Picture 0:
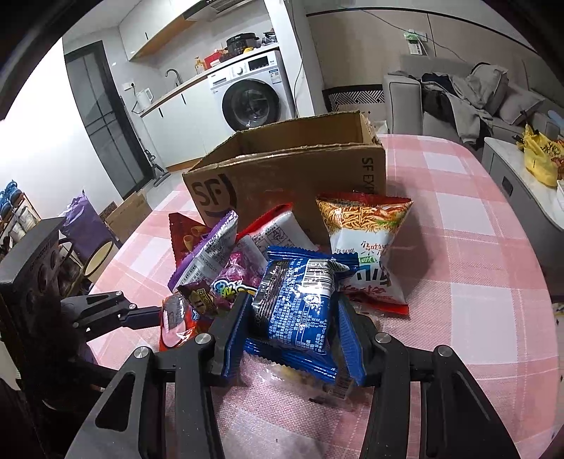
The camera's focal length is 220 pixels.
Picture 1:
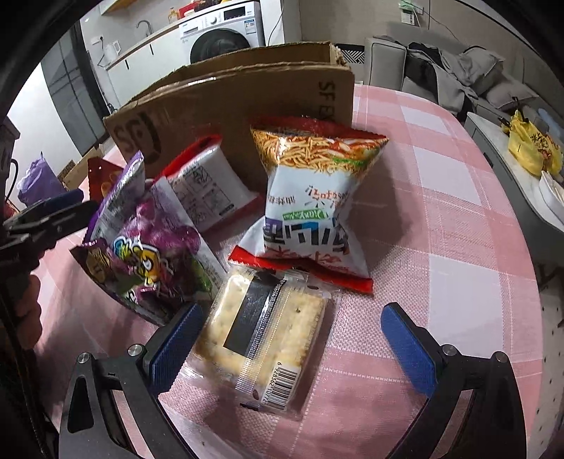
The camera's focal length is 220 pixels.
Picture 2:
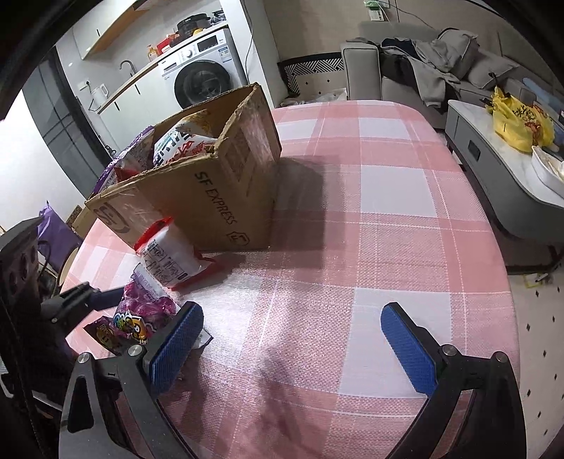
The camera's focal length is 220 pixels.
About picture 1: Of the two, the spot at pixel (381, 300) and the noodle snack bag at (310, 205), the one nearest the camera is the noodle snack bag at (310, 205).
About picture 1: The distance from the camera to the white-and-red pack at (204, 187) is 14.0 cm.
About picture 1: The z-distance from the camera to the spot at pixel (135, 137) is 13.8 cm.
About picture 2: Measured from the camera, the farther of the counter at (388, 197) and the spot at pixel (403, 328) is the counter at (388, 197).
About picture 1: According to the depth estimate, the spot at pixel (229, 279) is 12.9 cm from the camera.
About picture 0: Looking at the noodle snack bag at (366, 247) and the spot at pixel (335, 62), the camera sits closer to the noodle snack bag at (366, 247).
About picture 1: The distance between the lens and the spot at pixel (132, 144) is 14.6 cm.
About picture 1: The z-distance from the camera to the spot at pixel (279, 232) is 11.8 cm.
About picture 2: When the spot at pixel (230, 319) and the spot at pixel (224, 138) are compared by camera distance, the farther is the spot at pixel (230, 319).
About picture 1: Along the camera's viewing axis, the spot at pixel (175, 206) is 13.2 cm out.
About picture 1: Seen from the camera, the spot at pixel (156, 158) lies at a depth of 16.0 cm.
